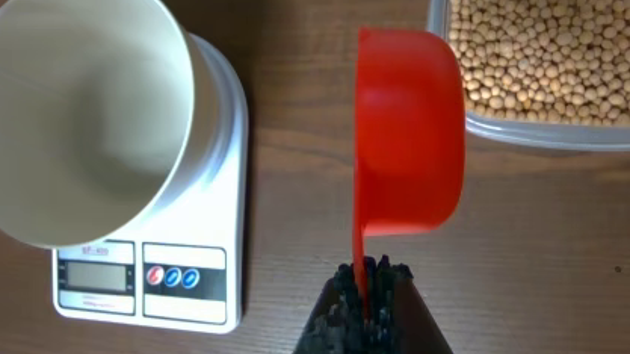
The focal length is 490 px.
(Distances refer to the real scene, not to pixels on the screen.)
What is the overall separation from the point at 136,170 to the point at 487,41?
0.252m

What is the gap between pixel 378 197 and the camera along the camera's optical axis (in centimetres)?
9.6

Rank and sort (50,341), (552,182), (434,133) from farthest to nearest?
(50,341) → (552,182) → (434,133)

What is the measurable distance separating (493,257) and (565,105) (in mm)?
114

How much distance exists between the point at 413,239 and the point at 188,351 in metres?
0.188

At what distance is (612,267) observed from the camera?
1.000ft

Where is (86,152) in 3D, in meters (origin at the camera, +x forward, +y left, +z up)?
(0.368, 0.164, 0.019)

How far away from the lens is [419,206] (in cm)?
9.7

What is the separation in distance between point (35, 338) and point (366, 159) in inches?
16.64

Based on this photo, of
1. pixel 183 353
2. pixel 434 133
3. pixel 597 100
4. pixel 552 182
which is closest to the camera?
pixel 434 133

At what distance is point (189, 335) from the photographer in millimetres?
384

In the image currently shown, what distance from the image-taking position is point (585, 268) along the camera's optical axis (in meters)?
0.309

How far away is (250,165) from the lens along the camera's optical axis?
1.232 feet

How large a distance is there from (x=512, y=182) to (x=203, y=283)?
22.7 cm

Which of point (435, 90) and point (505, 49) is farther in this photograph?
point (505, 49)

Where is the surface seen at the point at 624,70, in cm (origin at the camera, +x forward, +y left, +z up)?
(25.8, -17.4, 5.9)

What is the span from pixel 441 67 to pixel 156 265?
318mm

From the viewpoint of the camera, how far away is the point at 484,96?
0.886 feet

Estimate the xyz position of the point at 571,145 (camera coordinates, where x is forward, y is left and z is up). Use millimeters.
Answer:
(252, -138, 16)

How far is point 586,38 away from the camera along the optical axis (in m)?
0.263

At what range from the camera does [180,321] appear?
0.371 m

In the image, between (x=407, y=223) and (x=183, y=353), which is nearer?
(x=407, y=223)

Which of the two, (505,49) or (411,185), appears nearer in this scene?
(411,185)
